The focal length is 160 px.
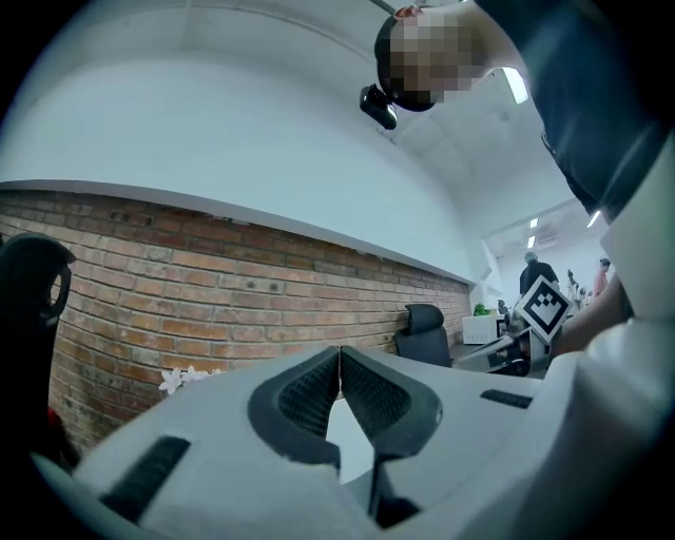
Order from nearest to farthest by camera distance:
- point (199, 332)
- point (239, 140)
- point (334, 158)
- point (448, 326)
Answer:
point (199, 332)
point (239, 140)
point (334, 158)
point (448, 326)

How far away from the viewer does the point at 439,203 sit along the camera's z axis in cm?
163.8

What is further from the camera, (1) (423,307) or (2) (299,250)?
(1) (423,307)

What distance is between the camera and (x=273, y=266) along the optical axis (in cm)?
61.0

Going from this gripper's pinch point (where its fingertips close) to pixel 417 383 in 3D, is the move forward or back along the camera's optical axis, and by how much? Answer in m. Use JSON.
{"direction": "back", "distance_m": 0.052}

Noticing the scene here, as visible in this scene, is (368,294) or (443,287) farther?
(443,287)

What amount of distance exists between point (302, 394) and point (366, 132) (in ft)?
5.512

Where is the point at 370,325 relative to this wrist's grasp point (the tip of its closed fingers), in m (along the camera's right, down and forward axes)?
(0.170, 0.243, 0.684)

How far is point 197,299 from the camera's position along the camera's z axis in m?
0.430

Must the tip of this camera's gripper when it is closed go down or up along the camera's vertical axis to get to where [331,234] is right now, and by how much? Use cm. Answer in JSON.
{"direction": "up", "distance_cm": 19.9}

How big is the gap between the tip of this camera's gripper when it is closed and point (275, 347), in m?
0.536

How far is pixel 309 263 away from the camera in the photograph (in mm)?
700

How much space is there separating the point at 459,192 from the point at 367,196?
2.634 m

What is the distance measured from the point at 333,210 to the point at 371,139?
1027mm

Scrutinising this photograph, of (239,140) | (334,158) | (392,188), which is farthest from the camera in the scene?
(392,188)

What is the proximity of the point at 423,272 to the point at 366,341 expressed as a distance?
83.2 centimetres

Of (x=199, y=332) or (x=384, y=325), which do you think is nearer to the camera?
(x=199, y=332)

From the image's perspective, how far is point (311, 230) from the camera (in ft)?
2.054

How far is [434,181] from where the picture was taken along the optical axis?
1.849 m

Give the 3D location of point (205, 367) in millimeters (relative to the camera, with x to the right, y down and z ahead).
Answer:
(-431, 325, 381)

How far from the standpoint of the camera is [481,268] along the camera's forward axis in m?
1.872

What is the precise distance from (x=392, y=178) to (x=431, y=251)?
0.640 m

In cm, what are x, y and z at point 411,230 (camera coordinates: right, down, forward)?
(51.7, -26.5, 101.8)

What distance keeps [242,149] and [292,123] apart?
1.299 ft

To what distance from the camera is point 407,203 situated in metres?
1.108

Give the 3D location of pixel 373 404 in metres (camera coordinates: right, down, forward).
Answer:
(0.020, 0.073, 0.069)

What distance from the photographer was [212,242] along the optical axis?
1.637ft
